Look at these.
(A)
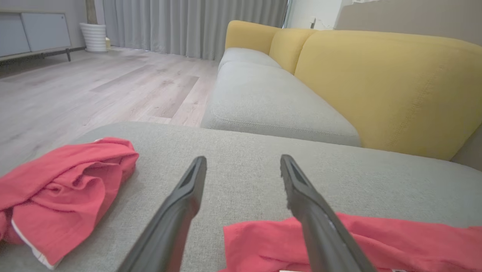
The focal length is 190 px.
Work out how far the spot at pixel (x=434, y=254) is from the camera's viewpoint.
approximately 183 millimeters

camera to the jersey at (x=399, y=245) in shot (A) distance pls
approximately 189 millimeters

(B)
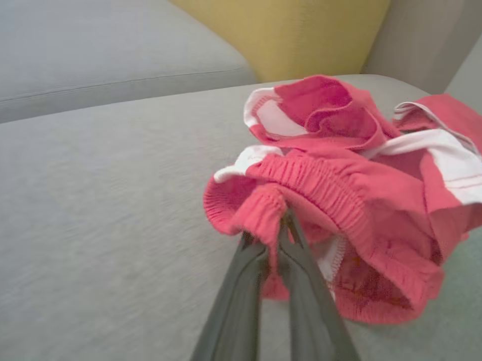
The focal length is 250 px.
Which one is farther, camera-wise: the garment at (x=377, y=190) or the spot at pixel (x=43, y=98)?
the spot at pixel (x=43, y=98)

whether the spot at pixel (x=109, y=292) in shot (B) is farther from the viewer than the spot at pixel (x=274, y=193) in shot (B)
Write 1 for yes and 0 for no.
1

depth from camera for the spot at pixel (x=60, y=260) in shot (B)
approximately 163 millimeters

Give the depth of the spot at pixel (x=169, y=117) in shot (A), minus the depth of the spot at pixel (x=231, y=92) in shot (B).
914 millimeters

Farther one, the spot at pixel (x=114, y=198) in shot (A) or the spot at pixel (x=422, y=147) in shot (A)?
the spot at pixel (x=422, y=147) in shot (A)

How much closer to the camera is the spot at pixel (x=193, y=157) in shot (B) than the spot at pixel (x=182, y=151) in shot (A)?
96 millimeters

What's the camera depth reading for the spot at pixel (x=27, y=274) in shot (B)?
approximately 155 millimeters

